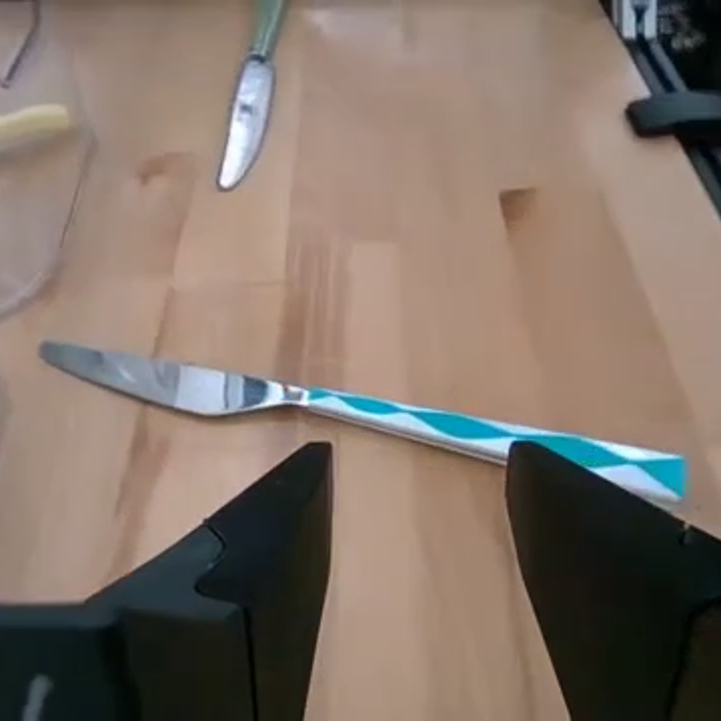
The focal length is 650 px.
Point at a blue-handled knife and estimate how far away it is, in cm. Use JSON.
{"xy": [377, 413], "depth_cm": 21.2}
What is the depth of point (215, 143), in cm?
33.5
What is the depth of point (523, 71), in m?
0.37
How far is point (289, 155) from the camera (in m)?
0.32
